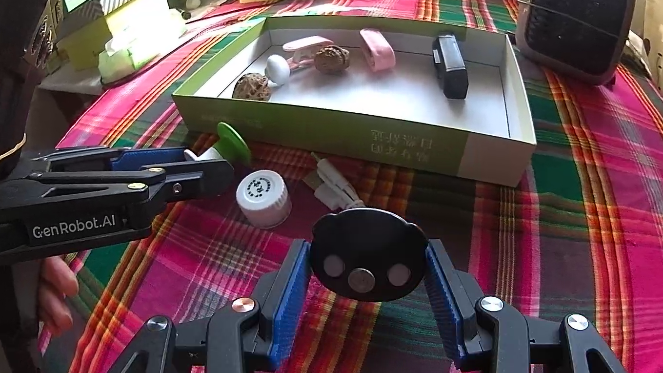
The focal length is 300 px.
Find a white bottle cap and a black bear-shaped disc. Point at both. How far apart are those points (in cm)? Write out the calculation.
White bottle cap: pixel (264, 198), depth ≈ 14.4 cm
Black bear-shaped disc: pixel (366, 264), depth ≈ 11.2 cm
Gap across the image ≈ 5.5 cm
Depth gap = 14.4 - 11.2 = 3.2 cm
Total distance = √(gap across the image² + depth gap²) = √(5.5² + 3.2²) = 6.4 cm
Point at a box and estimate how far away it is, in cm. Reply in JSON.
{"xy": [493, 156], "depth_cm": 14.9}
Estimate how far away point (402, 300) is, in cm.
12.6
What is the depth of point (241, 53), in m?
0.253
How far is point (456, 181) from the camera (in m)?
0.168
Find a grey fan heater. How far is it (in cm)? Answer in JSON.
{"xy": [578, 12], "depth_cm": 19.5}
